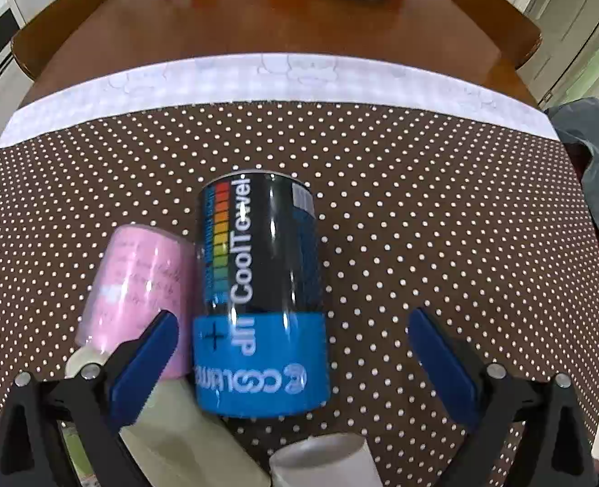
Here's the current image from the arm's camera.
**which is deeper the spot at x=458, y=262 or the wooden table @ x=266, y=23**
wooden table @ x=266, y=23

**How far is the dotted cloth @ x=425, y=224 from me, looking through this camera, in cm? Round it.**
21

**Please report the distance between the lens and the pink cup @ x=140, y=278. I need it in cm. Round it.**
12

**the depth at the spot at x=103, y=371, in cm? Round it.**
6

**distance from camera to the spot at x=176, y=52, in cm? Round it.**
25

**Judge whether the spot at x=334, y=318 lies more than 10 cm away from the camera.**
Yes.

